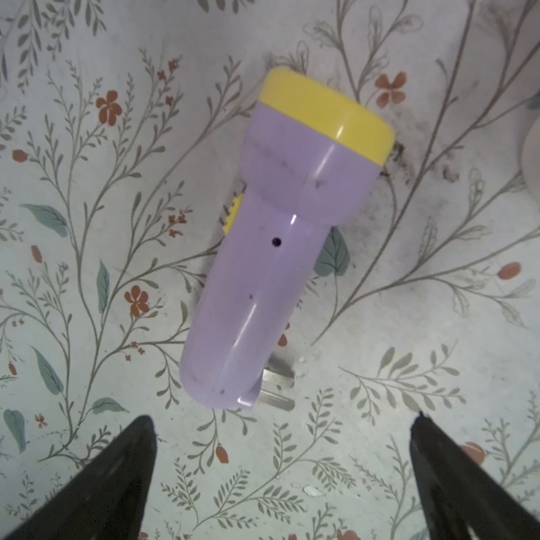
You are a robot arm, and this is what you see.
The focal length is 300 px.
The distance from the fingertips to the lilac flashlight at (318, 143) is 83 millimeters.
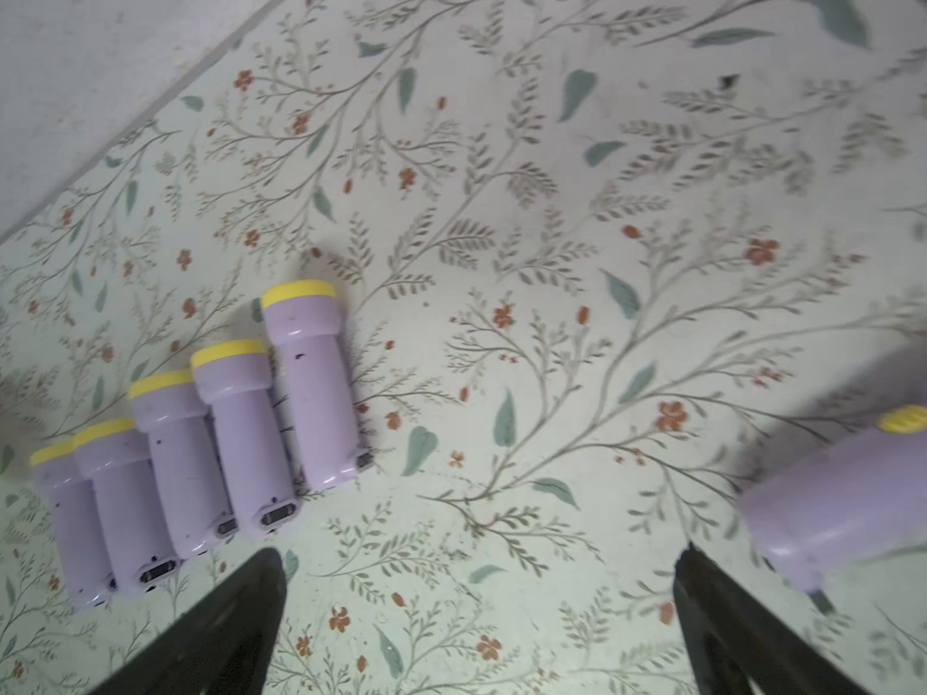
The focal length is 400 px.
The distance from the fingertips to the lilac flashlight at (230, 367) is 241 millimeters.
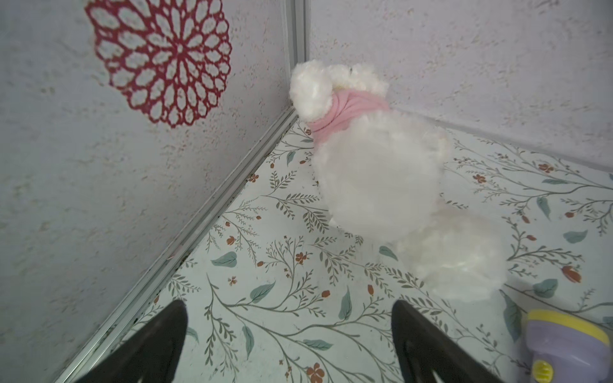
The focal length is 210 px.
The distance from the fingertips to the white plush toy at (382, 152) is 84 millimeters.
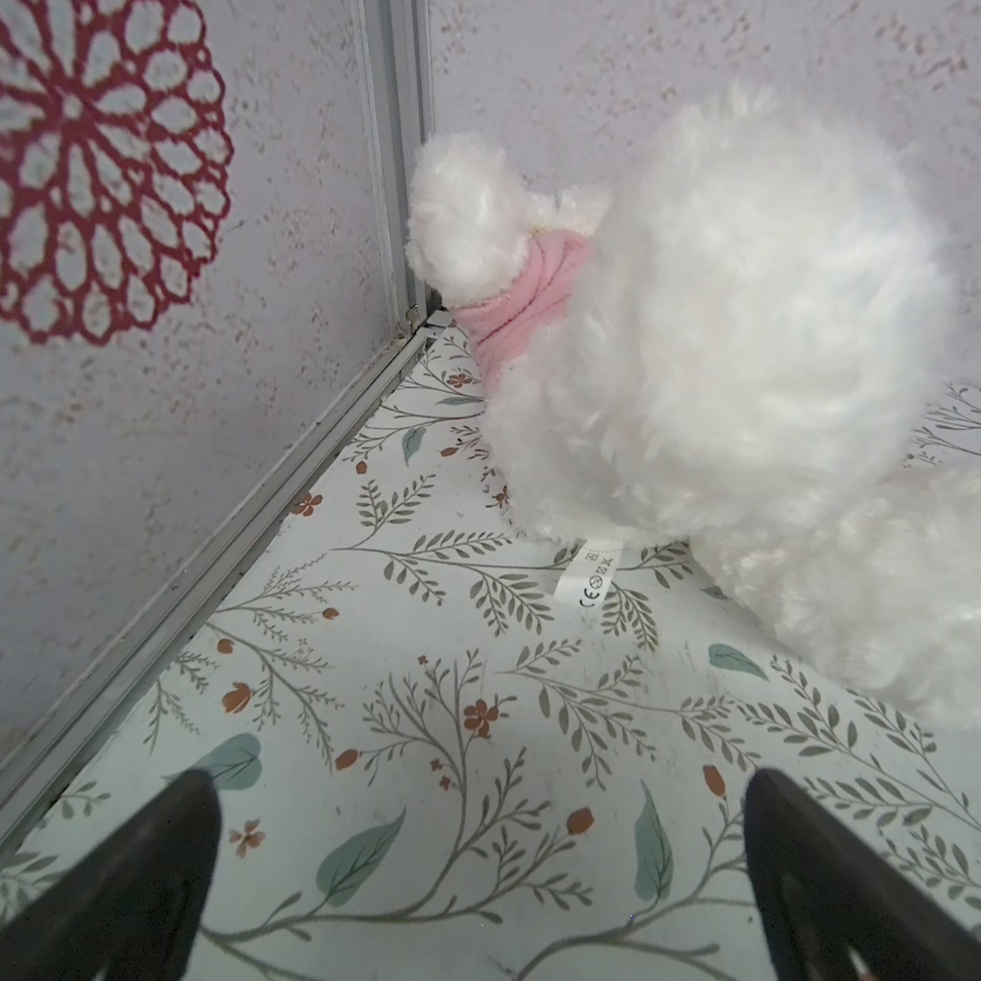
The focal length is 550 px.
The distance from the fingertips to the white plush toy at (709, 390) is 75 millimeters.
